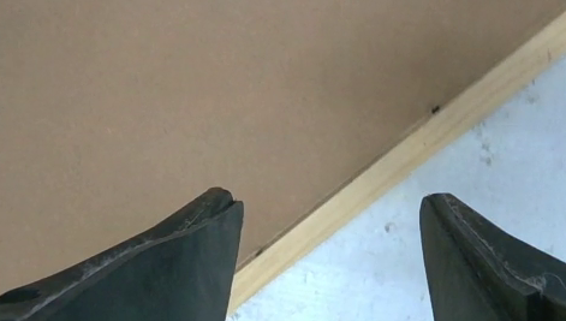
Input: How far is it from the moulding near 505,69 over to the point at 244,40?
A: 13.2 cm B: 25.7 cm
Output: A
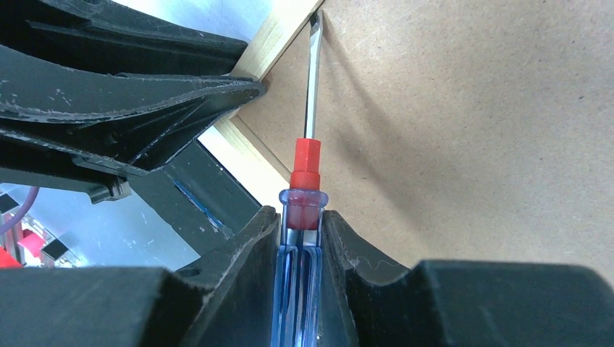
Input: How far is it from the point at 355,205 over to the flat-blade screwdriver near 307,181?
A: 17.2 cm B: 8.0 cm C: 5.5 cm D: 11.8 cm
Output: B
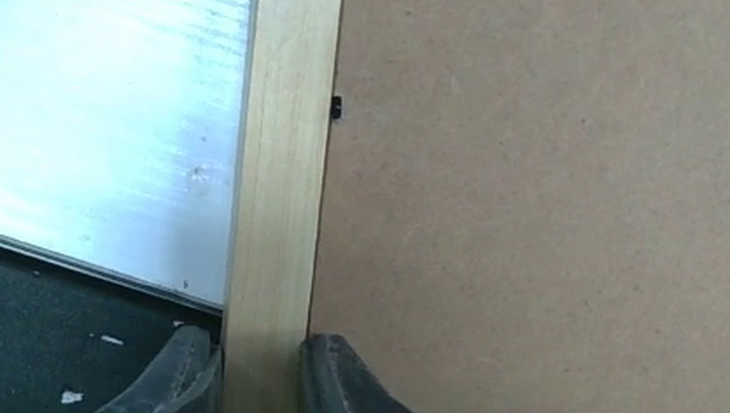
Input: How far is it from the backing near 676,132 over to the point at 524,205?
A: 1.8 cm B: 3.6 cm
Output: B
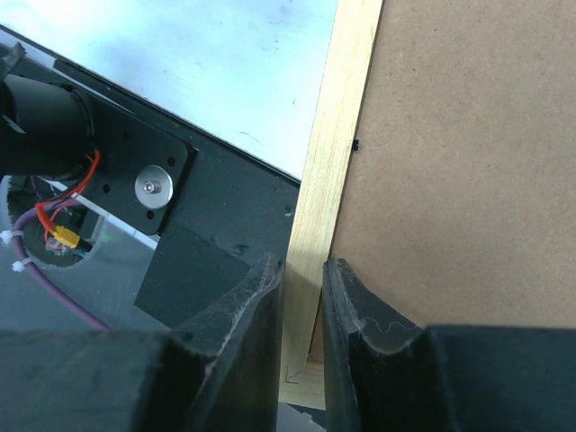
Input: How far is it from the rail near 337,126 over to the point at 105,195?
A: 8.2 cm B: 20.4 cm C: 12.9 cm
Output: B
